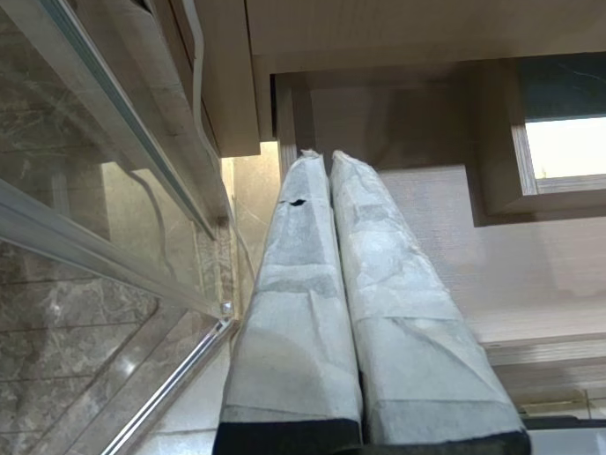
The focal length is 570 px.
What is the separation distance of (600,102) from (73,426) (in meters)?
0.865

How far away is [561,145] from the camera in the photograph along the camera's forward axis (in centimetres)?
77.5

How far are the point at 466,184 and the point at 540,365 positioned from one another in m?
0.249

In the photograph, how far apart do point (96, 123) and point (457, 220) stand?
20.02 inches

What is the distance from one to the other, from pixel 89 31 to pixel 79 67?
0.075 feet

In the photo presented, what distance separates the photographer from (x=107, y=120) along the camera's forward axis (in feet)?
1.106

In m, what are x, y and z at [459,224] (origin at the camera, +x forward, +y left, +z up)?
(0.722, -0.187, 0.005)

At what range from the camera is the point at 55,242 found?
247 millimetres

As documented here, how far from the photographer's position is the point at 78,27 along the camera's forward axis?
281mm

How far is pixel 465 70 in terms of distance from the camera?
2.398 ft

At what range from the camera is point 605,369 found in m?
0.555

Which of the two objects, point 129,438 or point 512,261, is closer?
point 512,261

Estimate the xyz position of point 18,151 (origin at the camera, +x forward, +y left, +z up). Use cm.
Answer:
(22.3, 11.7, 3.1)

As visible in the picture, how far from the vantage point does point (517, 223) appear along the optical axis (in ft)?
2.393

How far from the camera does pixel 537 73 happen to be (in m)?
0.789

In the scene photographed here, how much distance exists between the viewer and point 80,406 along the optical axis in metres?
0.823

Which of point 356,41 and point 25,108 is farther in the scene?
point 356,41

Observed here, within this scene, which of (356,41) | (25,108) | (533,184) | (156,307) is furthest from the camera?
(156,307)

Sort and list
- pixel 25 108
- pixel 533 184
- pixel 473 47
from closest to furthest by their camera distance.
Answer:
1. pixel 25 108
2. pixel 473 47
3. pixel 533 184

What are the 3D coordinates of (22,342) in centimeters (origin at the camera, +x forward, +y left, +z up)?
(83.4, 42.4, -17.1)

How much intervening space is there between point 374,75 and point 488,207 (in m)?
0.216

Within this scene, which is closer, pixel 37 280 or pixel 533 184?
pixel 533 184

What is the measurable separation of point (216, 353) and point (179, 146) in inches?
17.68
